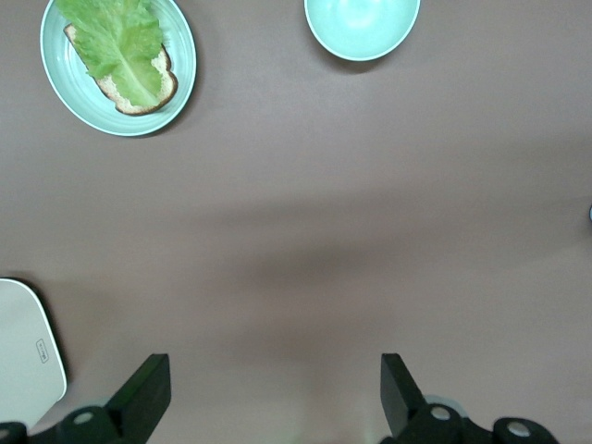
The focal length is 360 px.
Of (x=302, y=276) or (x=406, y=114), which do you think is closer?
(x=406, y=114)

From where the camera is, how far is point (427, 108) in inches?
19.51

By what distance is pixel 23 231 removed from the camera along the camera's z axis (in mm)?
548

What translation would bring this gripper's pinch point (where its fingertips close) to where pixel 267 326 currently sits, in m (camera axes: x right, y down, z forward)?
(-0.041, 0.103, 0.422)

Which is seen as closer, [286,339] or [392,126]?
[392,126]

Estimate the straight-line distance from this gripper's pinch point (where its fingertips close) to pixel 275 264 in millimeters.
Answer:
395

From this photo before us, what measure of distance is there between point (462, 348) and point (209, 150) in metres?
0.515

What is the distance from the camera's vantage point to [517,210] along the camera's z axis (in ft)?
1.744

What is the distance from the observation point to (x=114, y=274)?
566 millimetres

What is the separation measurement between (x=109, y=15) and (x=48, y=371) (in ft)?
1.758

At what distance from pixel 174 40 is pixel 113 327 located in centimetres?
45.5

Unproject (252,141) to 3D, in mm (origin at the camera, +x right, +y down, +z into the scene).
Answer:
(-67, -121, 509)

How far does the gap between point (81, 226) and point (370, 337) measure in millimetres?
488

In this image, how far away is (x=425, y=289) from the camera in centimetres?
56.7

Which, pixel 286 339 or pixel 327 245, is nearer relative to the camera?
pixel 327 245

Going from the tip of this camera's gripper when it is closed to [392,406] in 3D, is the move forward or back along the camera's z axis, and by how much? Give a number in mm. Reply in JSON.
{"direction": "back", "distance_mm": 34}

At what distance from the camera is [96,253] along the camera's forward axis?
0.557 metres

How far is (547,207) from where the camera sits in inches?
20.86

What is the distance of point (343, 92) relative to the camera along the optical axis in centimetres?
49.1

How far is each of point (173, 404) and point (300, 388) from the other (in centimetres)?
22.7

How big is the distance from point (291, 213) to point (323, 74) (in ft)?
0.651

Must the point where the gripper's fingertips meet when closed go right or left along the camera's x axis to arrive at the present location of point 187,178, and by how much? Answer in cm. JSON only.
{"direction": "left", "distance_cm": 15.3}

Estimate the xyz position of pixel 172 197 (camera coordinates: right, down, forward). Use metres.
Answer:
(-0.188, -0.042, 0.532)

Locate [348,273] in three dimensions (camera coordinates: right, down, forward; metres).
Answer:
(0.077, 0.074, 0.560)

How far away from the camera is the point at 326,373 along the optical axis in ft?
1.998
